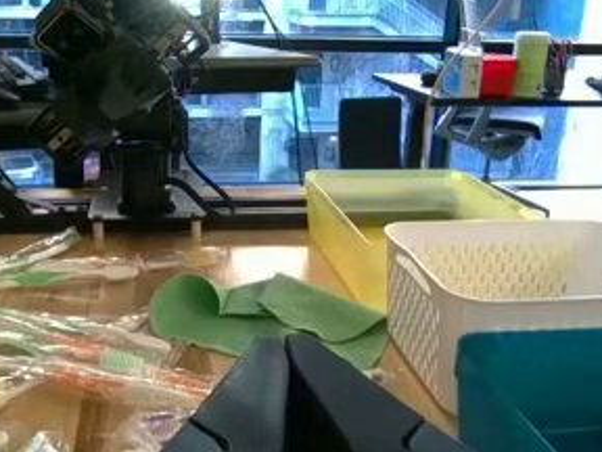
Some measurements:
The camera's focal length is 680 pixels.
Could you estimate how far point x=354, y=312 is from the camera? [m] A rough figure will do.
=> 0.55 meters
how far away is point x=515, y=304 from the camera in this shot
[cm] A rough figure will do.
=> 40 centimeters
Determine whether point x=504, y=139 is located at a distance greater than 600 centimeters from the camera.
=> no
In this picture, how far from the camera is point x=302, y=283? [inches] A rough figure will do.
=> 23 inches
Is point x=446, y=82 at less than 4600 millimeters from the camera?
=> yes
